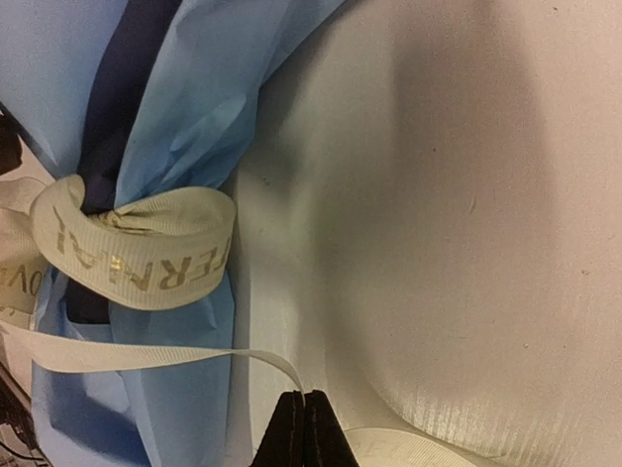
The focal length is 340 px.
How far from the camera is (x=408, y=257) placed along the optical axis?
0.110 m

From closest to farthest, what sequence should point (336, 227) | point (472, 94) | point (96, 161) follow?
1. point (96, 161)
2. point (472, 94)
3. point (336, 227)

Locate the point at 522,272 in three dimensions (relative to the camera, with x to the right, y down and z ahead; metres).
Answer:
(0.067, 0.012, 0.094)

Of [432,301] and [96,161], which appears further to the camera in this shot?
[432,301]

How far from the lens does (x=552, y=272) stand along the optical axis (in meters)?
0.090

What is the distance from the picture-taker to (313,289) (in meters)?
0.124

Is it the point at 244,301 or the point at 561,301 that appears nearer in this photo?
the point at 561,301

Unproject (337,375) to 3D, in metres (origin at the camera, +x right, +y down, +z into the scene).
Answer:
(0.010, 0.054, 0.122)

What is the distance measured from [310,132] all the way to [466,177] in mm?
57

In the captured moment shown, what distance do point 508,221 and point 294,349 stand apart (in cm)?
9.1

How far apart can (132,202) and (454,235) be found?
9.7 cm

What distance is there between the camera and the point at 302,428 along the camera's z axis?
72mm

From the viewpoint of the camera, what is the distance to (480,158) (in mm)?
98

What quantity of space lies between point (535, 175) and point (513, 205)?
12 mm

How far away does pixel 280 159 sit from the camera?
12.7 cm

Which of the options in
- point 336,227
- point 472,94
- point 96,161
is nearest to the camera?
point 96,161

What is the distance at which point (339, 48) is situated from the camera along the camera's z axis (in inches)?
4.51

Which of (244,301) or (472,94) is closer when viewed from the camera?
(472,94)

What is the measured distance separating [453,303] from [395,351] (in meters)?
0.026

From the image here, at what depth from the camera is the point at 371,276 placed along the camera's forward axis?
0.378 feet

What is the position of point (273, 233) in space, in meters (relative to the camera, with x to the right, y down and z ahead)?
(-0.014, 0.000, 0.130)

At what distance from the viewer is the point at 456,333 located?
10.4 cm

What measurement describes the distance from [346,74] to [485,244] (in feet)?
0.248
